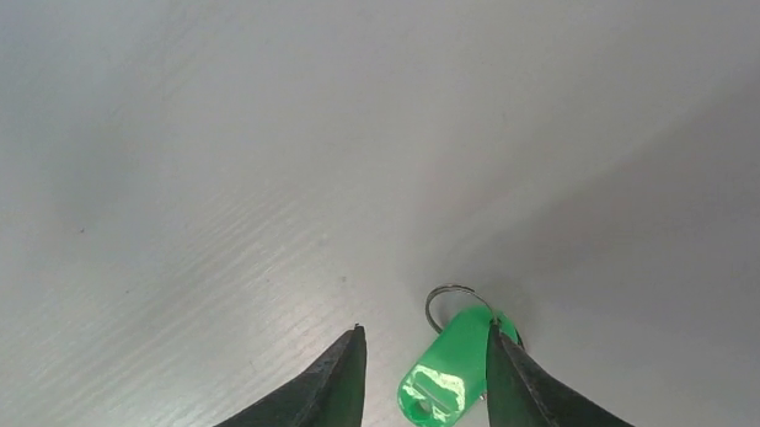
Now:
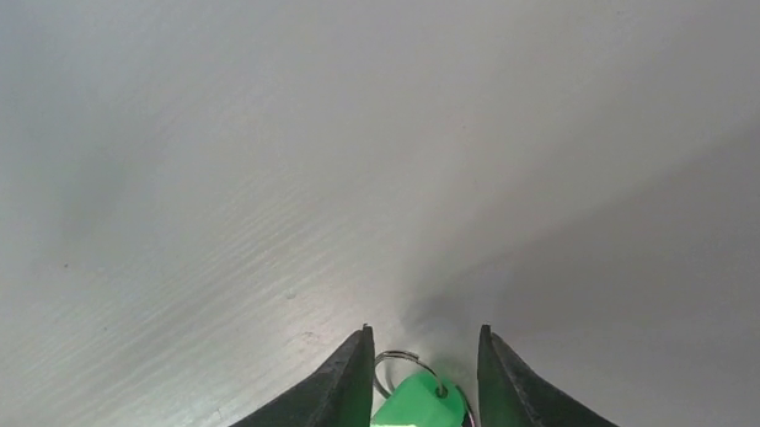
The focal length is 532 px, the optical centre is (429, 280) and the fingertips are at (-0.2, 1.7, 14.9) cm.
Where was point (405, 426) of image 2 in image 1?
[450, 376]
